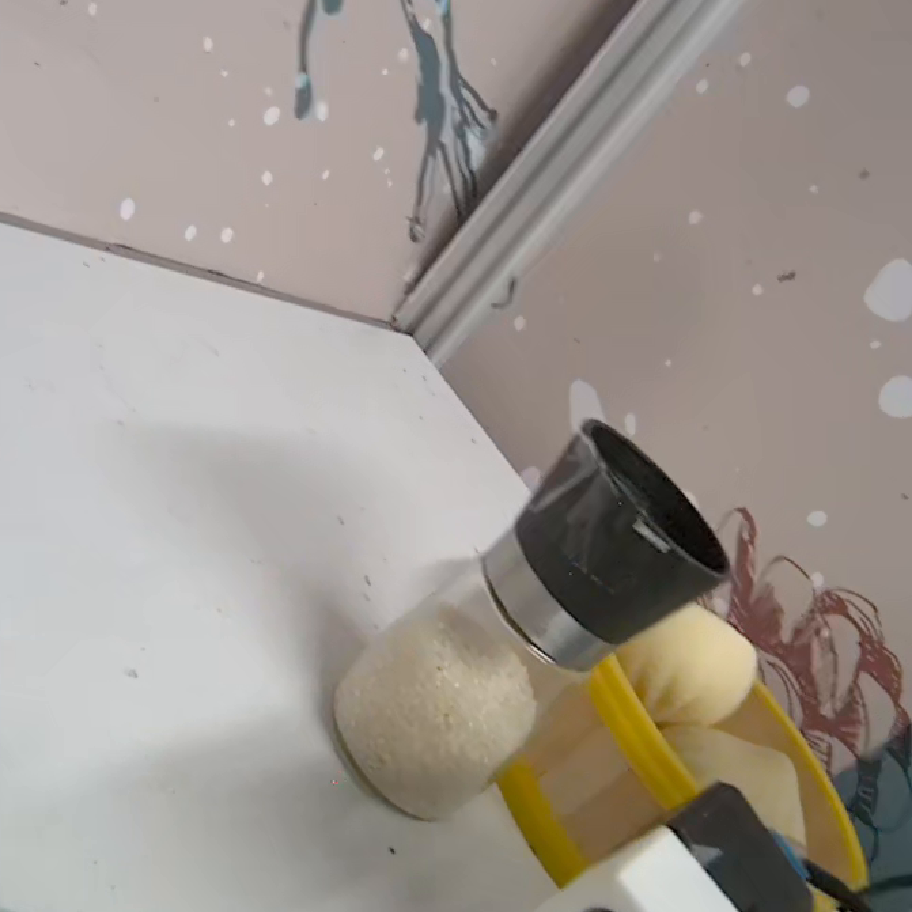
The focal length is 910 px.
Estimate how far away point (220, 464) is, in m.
0.394
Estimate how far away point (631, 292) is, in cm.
66.4
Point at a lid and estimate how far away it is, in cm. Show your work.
Pixel: (616, 542)
Endpoints: (534, 493), (660, 619)
Size in pixels = √((660 - 534)² + (619 - 493)²) = 178 px
Actual size ≈ 5.1 cm
Distance = focal length · actual size / size in pixels = 910 · 5.1 / 178 = 26.1 cm
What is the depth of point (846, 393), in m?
0.588
